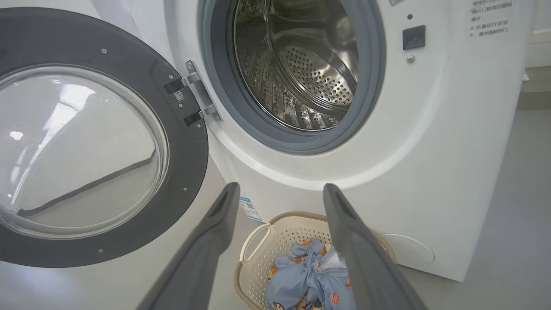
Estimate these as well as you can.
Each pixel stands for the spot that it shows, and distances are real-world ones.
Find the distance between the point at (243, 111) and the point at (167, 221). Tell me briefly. 307 mm or so.
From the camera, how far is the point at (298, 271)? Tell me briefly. Approximately 412 mm.
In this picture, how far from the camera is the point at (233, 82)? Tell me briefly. The depth is 450 mm.
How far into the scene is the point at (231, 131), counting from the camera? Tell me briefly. 503 mm or so.
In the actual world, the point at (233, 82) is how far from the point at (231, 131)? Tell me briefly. Close to 114 mm.
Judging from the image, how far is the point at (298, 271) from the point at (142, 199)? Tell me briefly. Estimated: 354 mm.
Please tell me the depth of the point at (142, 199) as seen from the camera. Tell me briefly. About 448 mm from the camera.
